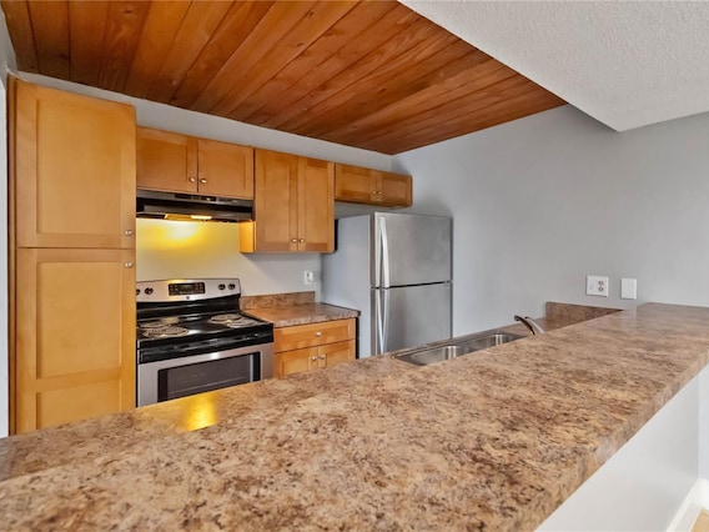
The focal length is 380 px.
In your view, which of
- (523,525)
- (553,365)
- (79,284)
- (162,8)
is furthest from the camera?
(79,284)

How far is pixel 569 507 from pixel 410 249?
203 centimetres

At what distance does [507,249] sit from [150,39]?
7.80 ft

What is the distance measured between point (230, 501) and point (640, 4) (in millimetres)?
1508

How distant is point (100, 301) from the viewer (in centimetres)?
183

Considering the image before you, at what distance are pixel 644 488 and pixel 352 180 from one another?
248 centimetres

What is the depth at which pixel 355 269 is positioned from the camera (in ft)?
9.19

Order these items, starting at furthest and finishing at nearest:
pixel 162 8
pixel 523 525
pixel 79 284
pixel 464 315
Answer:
pixel 464 315
pixel 79 284
pixel 162 8
pixel 523 525

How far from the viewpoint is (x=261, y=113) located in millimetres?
2576

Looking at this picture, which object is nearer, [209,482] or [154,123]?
[209,482]

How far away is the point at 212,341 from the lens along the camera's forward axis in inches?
84.3

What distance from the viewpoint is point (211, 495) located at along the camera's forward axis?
1.37 feet

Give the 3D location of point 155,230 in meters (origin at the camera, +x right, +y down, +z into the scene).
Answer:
(-1.29, -0.23, 2.50)

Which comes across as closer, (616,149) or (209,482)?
(209,482)

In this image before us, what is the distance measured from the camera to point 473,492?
43 cm

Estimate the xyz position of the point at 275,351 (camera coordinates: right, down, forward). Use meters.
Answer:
(-0.49, 0.53, 2.38)

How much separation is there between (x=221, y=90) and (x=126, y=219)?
3.06ft

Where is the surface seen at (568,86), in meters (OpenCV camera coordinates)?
(0.91, -0.76, 1.58)

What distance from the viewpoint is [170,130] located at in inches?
97.8

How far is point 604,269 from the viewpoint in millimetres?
2173

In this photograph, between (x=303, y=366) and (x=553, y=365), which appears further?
(x=303, y=366)

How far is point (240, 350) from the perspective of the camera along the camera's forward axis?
2.23 meters

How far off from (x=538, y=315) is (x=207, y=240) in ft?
7.60
